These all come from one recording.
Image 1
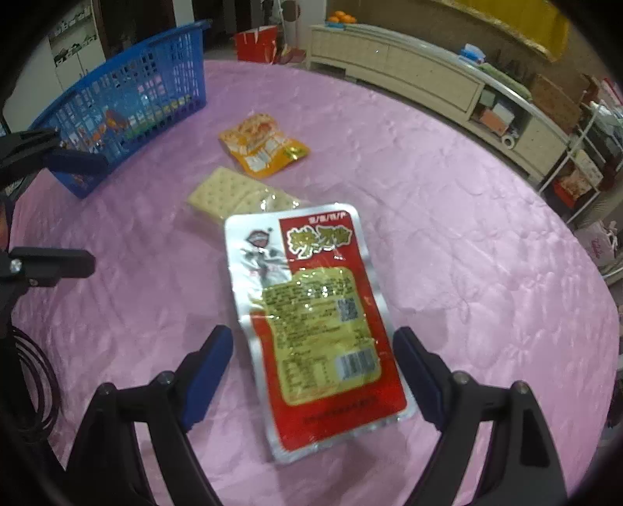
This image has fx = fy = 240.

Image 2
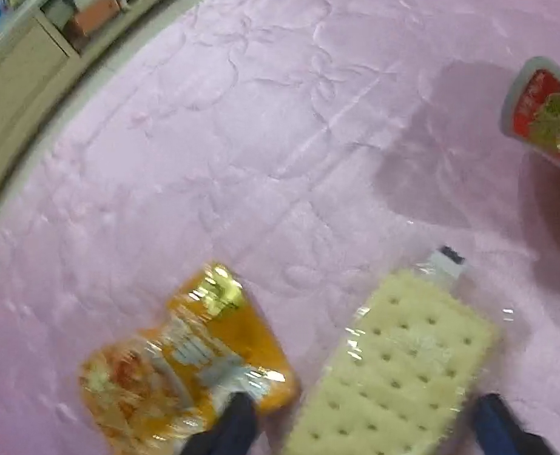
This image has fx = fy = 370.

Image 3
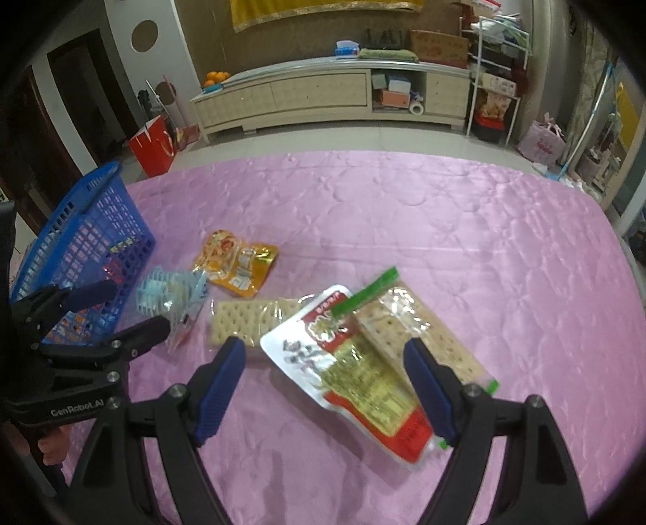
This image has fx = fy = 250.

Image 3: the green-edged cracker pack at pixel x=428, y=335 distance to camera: 0.162 m.
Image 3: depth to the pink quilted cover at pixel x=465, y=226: 0.233 m.
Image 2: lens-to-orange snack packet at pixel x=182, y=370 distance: 0.123 m.
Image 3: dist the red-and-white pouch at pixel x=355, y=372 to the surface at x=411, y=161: 0.283 m.
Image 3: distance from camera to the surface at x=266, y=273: 0.230 m.
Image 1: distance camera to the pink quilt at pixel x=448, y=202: 0.180 m.
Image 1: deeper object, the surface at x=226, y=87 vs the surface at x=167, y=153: The surface at x=226, y=87.
